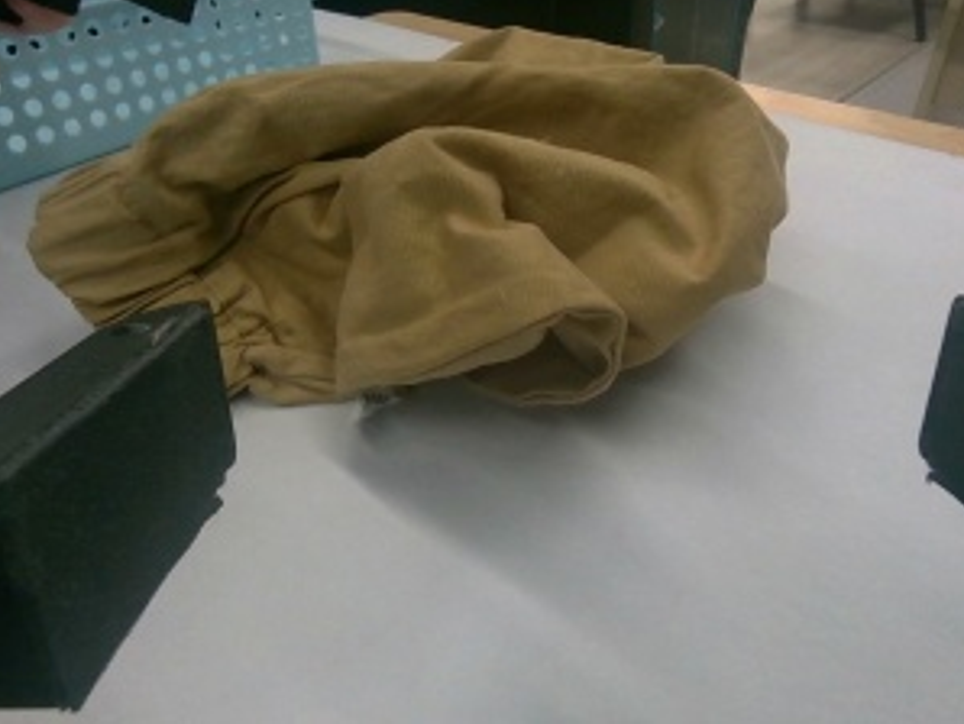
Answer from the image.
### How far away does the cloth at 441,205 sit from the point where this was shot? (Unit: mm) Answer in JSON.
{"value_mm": 187}

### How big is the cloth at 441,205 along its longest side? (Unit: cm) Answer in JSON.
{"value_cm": 24.0}

